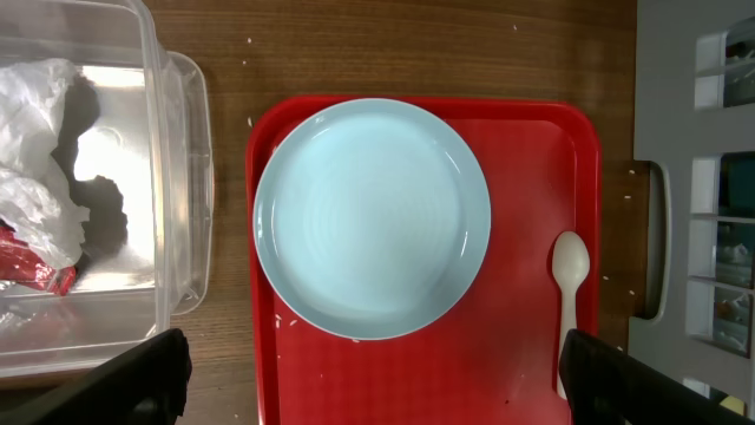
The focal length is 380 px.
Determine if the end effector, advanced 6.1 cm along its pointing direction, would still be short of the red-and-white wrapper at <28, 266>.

Yep

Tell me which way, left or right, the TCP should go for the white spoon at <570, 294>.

Hmm, right.

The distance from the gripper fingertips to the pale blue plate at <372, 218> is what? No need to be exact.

Estimated at 22 cm.

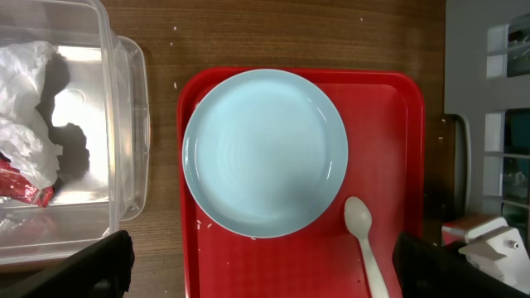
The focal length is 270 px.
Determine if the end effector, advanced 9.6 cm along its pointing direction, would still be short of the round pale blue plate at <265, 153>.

Yep

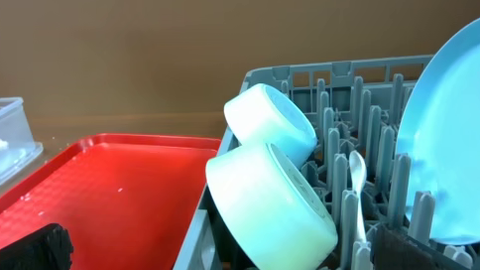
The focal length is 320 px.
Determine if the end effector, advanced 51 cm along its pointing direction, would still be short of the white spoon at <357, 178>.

Nope

